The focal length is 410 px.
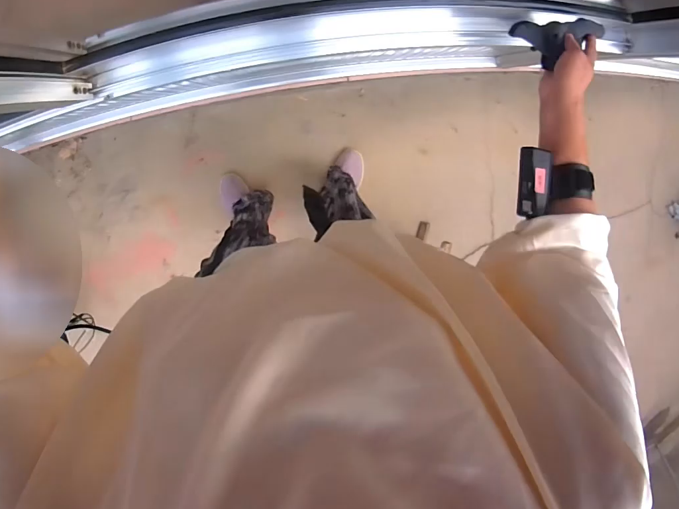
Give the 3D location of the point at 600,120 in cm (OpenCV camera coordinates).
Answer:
(102.5, -49.6, 127.6)

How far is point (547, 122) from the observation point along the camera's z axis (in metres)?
0.39

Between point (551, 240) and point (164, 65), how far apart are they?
572 mm

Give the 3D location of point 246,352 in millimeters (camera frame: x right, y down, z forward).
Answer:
(-56, 61, 243)

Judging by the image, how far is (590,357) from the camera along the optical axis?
247 mm

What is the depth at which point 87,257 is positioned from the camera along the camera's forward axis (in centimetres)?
136.1

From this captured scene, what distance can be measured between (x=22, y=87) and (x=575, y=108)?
2.117ft

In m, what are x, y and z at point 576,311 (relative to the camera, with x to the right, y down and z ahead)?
(0.194, 0.047, 0.291)

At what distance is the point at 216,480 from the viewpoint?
0.573 ft

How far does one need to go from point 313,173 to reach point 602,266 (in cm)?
106.7

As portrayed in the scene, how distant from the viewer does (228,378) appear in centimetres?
22.9

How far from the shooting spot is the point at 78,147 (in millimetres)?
1167

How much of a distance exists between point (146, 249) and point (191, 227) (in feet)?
0.67

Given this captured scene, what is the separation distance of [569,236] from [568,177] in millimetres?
70

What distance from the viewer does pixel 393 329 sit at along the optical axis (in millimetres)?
257

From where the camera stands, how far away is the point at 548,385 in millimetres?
225

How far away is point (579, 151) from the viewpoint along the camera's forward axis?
369 millimetres
